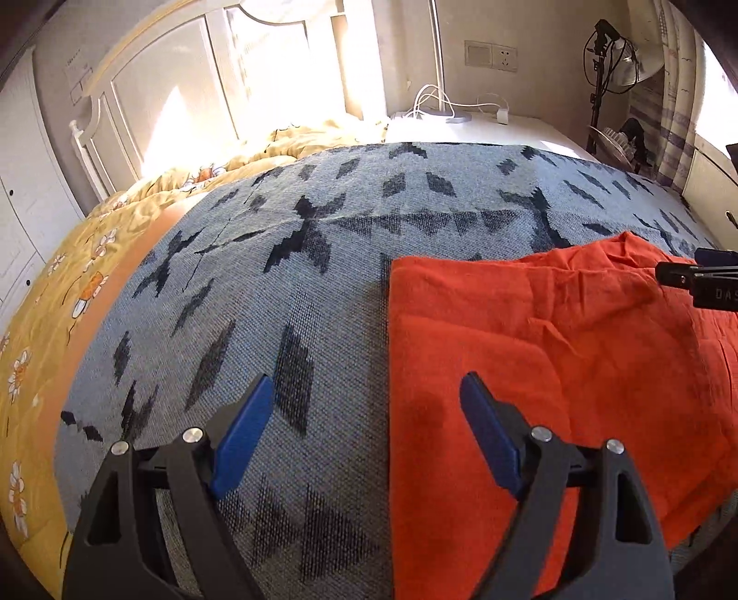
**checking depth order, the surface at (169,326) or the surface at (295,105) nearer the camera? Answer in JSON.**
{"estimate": "surface at (169,326)"}

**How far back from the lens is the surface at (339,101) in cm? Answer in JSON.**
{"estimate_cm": 72.7}

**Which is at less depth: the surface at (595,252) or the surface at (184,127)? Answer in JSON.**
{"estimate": "surface at (595,252)"}

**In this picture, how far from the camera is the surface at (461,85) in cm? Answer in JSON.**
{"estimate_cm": 65.8}

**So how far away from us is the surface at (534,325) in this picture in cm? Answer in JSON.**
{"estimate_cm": 15.1}

